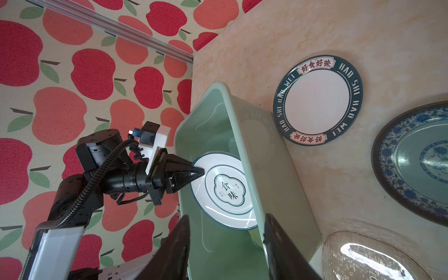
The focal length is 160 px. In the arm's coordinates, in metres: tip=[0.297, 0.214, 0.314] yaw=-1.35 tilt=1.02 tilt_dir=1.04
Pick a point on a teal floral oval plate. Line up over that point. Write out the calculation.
Teal floral oval plate: pixel (409, 151)
Spot straight below the gripper: (351, 183)
Gap right in the picture ≈ 0.075 m
Gap up in the picture ≈ 0.052 m
Picture right, in the arm's axes = (cos(yaw), sin(yaw)) = (cos(-1.35), sin(-1.35)) = (0.219, -0.976)
Picture up, in the arm's axes = (-sin(yaw), cos(yaw)) = (0.976, 0.219)
Move = gap right · picture right + gap up · picture up = 0.075 · (0.219, -0.976) + 0.052 · (0.976, 0.219) = (0.067, -0.062) m
Goal = tip + move = (0.297, 0.214) + (0.067, -0.062) = (0.364, 0.152) m
Length of the move = √(0.067² + (-0.062)²) = 0.091 m
Lined up before the move (within 0.02 m)? 0.091 ≥ 0.02, so no
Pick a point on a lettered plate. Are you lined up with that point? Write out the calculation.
Lettered plate: pixel (318, 99)
Spot straight below the gripper: (351, 183)
Gap right in the picture ≈ -0.043 m
Gap up in the picture ≈ 0.162 m
Picture right, in the arm's axes = (cos(yaw), sin(yaw)) = (cos(-1.35), sin(-1.35)) = (0.219, -0.976)
Picture up, in the arm's axes = (-sin(yaw), cos(yaw)) = (0.976, 0.219)
Move = gap right · picture right + gap up · picture up = -0.043 · (0.219, -0.976) + 0.162 · (0.976, 0.219) = (0.149, 0.077) m
Goal = tip + move = (0.297, 0.214) + (0.149, 0.077) = (0.446, 0.291) m
Length of the move = √(0.149² + 0.077²) = 0.168 m
Lined up (within 0.02 m)? 0.168 ≥ 0.02, so no
